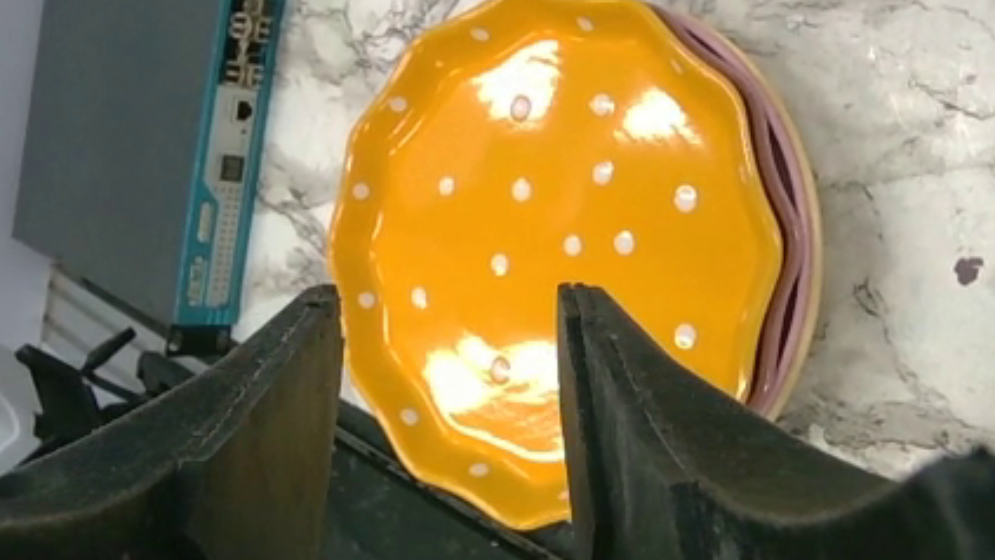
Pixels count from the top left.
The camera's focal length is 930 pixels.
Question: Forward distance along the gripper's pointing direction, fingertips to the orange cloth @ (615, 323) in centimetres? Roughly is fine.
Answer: Not in view.

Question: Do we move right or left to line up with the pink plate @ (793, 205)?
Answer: Right.

